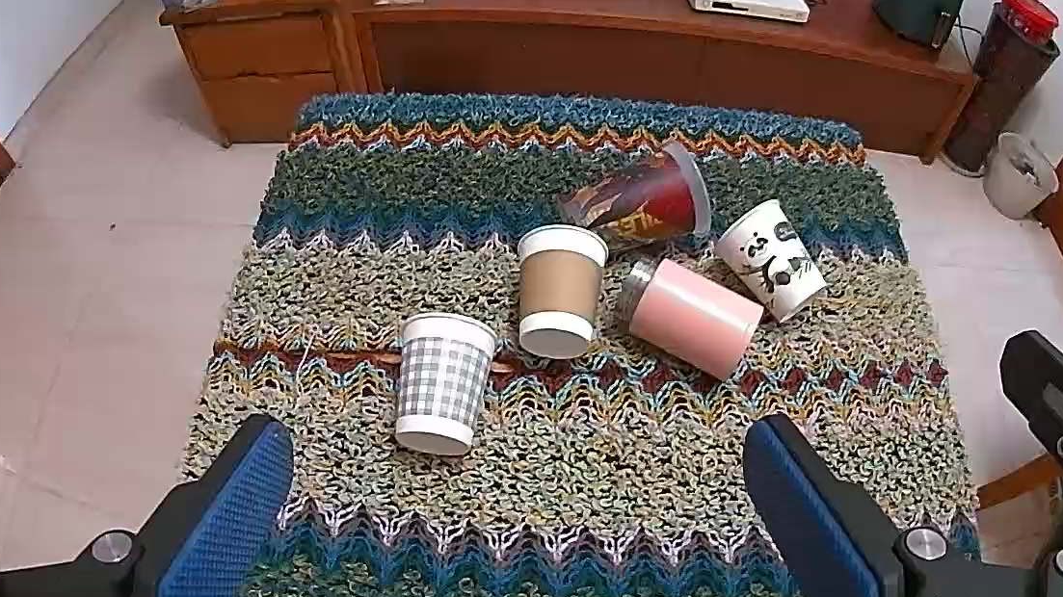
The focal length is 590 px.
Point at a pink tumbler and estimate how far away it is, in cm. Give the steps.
Location: (689, 318)
Opposite edges: (622, 283), (750, 347)
Size in pixels = sqrt((750 - 622)**2 + (347 - 283)**2) = 143 px
Physical size ~ 10.6 cm
Distance from the camera = focal length * physical size / size in pixels = 590 * 10.6 / 143 = 43.7 cm
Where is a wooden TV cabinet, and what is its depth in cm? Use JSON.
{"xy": [607, 19], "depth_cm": 131.6}
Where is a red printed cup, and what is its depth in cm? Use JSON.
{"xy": [641, 197], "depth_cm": 47.4}
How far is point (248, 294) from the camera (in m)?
0.496
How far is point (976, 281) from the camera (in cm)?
128.9
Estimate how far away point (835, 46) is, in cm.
129.6
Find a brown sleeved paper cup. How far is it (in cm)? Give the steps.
Location: (559, 291)
Opposite edges: (562, 224), (562, 359)
Size in pixels = 359 - 224 = 135 px
Physical size ~ 10.0 cm
Distance from the camera = focal length * physical size / size in pixels = 590 * 10.0 / 135 = 43.7 cm
